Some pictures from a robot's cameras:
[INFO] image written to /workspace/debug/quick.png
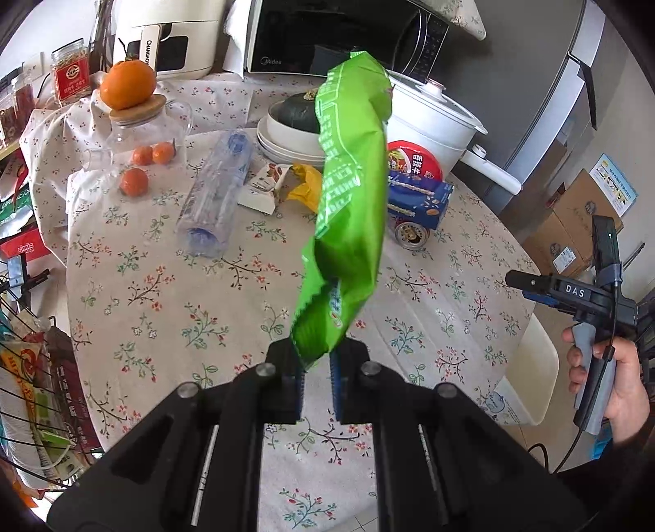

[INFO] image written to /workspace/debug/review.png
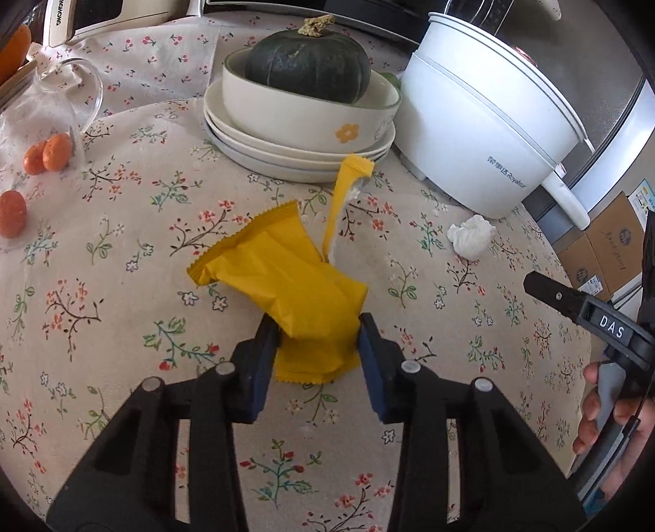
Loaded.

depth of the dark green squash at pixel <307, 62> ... 13.2 centimeters
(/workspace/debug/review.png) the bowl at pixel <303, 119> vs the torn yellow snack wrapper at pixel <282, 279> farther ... the bowl
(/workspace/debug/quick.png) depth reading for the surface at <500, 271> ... 38.3 centimeters
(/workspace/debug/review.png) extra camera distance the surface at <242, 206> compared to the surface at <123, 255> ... 4.4 centimeters
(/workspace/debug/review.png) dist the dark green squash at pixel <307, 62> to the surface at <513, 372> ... 30.2 centimeters
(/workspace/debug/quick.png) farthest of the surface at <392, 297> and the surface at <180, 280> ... the surface at <392, 297>
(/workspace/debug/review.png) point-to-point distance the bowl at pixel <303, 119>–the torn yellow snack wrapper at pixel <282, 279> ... 10.3 centimeters
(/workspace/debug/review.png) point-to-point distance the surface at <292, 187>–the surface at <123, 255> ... 13.3 centimeters
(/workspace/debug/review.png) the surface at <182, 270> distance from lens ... 13.6 centimeters
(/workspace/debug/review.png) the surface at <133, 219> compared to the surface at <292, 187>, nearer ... the surface at <133, 219>
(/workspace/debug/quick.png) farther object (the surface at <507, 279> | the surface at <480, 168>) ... the surface at <480, 168>
